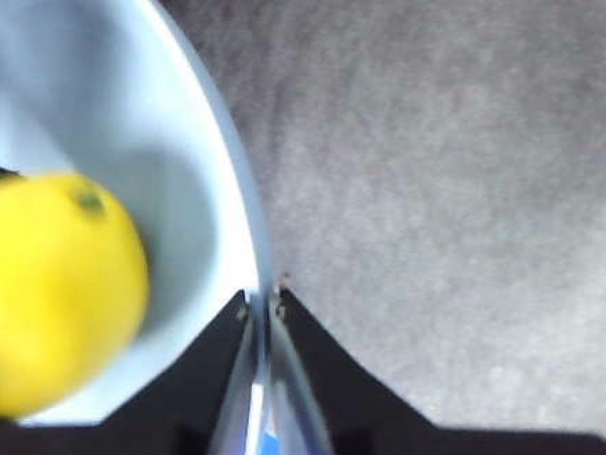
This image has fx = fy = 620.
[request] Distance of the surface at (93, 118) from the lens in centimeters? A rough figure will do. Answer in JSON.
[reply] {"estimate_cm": 18}
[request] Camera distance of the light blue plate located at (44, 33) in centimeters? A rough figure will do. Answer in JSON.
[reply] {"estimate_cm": 18}
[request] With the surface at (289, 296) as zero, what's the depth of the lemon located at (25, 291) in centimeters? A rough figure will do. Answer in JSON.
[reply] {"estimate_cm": 3}
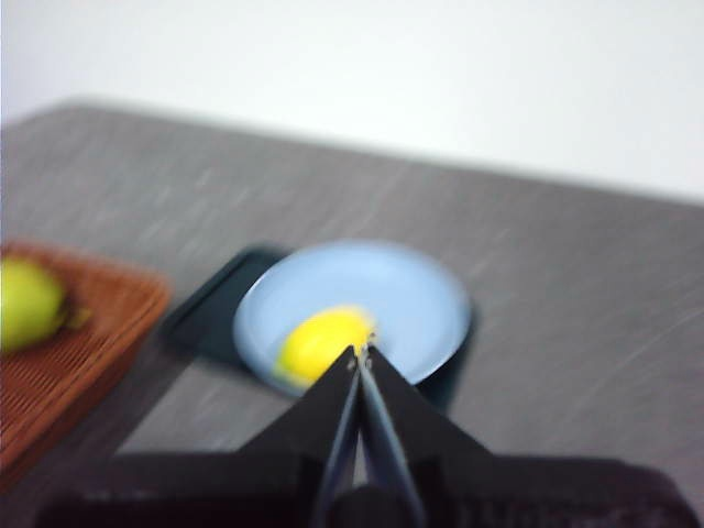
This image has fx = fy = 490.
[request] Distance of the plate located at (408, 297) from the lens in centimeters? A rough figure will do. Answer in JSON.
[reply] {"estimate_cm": 49}
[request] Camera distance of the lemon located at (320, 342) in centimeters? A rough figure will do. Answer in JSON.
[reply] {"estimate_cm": 38}
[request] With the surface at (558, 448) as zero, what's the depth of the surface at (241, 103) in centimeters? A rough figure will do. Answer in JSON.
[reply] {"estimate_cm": 49}
